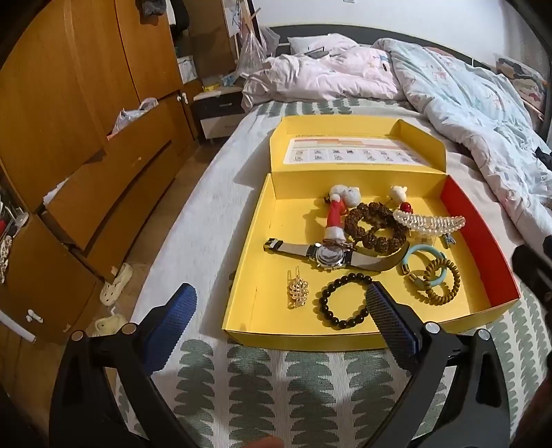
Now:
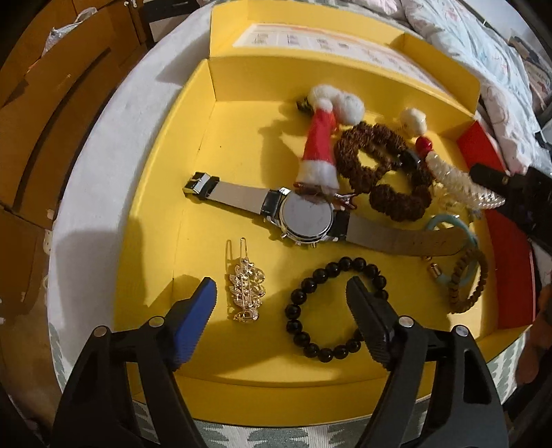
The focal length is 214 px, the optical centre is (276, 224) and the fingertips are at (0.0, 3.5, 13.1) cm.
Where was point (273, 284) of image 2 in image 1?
[313, 289]
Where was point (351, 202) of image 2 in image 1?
[353, 246]
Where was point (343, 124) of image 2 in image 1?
[349, 207]
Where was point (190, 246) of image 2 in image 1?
[268, 274]
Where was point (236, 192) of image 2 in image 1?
[292, 247]
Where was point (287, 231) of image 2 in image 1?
[320, 263]
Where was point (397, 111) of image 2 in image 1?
[388, 189]
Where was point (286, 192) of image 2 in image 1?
[318, 245]
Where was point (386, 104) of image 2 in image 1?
[379, 187]
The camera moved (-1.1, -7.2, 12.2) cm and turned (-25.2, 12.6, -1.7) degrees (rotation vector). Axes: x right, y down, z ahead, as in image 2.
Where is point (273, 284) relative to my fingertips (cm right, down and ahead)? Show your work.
Same point in image 1: (313, 289)
Lens distortion: small
Without the rotation = (313, 289) rotated by (25.2, -12.6, 1.7) degrees = (264, 193)
Shift in y = 193 - 284 = -91 px
Pixels from centre = 193 - 224 = -31 px
Depth = (focal length * move down - pixels from centre * move ahead) / shift = (214 * (-7.2) - (-31) * 12.2) / (-91) = (-1540.8 - (-378.2)) / (-91) = -1162.6 / (-91) = 12.8 cm
Right of the camera = (x - centre x) * depth / focal length = (273 - 276) * 12.8 / 214 = -0.2 cm
Down from the camera = (y - centre y) * depth / focal length = (284 - 224) * 12.8 / 214 = 3.6 cm
Offset = (right, down, depth) - fingertips = (-0.2, 3.6, 12.8) - (0.0, 3.5, 13.1) = (-0.2, 0.1, -0.3) cm
Would the fingertips close on that exact spot? yes
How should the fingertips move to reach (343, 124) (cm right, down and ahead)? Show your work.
Same point in image 1: (349, 207)
Lens distortion: large, but it mostly cancels out here
Without the rotation = (349, 207) rotated by (25.2, -12.6, 1.7) degrees = (307, 107)
Shift in x = 307 - 343 = -36 px
Pixels from centre = 307 - 276 = 31 px
Depth = (focal length * move right - pixels from centre * move ahead) / shift = (214 * (-1.1) - 31 * 12.2) / (-36) = (-235.4 - 378.2) / (-36) = -613.6 / (-36) = 17.0 cm
Right of the camera ≈ 6.0 cm
Down from the camera ≈ -8.9 cm
Offset = (right, down, depth) - fingertips = (6.0, -8.9, 17.0) - (0.0, 3.5, 13.1) = (6.0, -12.4, 3.9) cm
Would the fingertips close on that exact spot? no
